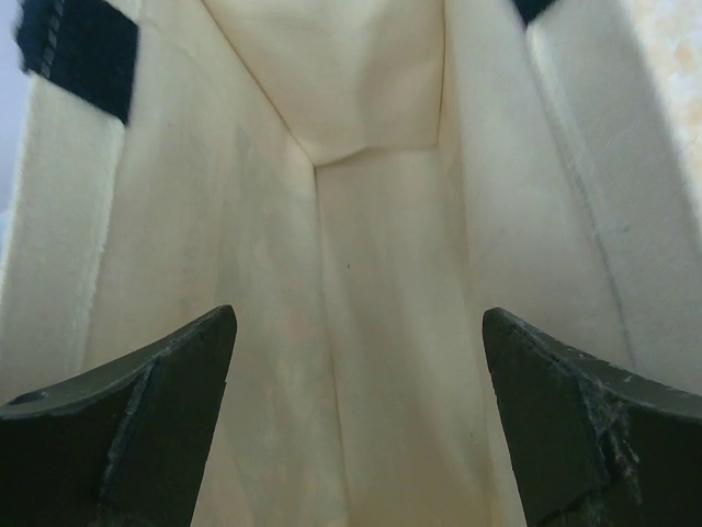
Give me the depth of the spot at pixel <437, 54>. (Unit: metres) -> I'd estimate 0.248 m.
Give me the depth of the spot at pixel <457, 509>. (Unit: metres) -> I'd estimate 0.299 m.
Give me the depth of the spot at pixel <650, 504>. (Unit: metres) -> I'd estimate 0.065 m.
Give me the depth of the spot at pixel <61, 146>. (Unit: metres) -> I'd estimate 0.130 m.
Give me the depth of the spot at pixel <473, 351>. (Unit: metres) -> I'd estimate 0.322 m.
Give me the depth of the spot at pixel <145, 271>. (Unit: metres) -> I'd estimate 0.157 m.
